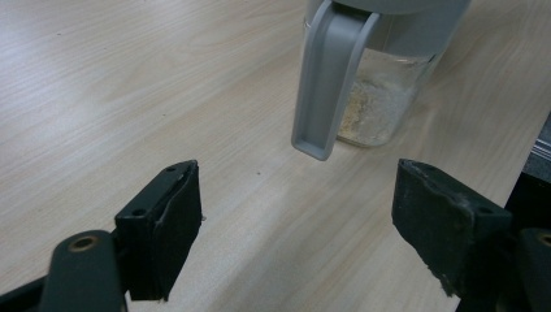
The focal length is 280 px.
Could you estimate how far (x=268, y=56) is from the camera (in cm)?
24.5

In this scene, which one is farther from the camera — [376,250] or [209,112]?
[209,112]

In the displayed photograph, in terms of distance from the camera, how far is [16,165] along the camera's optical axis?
0.166 meters

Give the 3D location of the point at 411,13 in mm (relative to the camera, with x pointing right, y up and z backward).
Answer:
(54, 57, -111)

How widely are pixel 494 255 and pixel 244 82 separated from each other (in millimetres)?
191

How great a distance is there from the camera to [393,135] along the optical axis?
0.178 meters

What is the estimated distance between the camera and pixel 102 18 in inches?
10.81

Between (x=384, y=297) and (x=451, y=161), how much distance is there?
0.101 meters

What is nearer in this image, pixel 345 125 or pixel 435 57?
pixel 435 57

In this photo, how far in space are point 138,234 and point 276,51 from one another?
0.717 ft

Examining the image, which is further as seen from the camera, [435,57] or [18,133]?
[18,133]

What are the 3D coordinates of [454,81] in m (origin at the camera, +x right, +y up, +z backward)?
(0.147, 0.062, -0.231)

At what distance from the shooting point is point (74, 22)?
268 millimetres

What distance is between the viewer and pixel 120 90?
0.211 meters

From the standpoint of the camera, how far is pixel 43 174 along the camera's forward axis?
0.163m

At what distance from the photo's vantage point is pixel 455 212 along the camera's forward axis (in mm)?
69

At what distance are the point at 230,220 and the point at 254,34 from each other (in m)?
0.189

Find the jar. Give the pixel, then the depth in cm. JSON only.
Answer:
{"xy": [384, 98], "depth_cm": 15.0}
